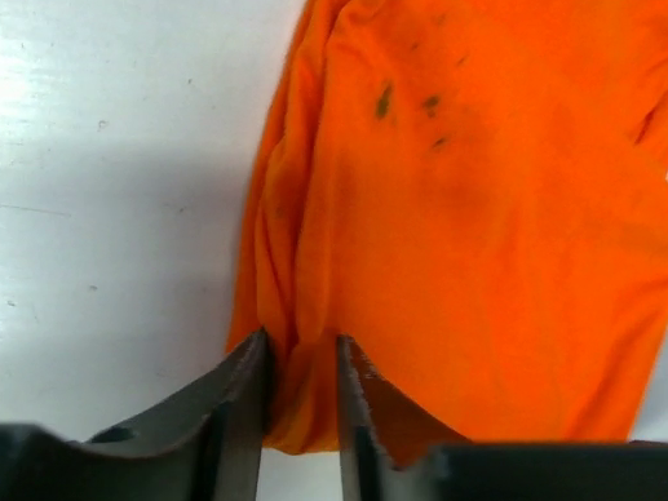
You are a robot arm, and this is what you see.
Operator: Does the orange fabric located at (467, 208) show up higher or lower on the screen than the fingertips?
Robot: higher
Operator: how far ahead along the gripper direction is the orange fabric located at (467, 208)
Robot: around 6.5 centimeters
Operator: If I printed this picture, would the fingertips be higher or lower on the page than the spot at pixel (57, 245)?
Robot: lower
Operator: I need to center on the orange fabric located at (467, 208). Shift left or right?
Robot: right
